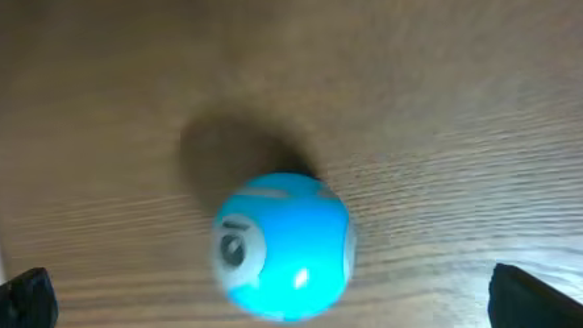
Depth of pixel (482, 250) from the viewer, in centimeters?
Approx. 21.0 centimeters
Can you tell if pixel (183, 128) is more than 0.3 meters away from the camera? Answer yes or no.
No
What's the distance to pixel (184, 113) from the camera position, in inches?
Approx. 8.1 inches
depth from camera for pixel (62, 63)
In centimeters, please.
Approx. 20.3 centimeters
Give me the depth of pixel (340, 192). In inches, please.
Approx. 8.2 inches
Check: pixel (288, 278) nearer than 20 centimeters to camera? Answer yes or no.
Yes
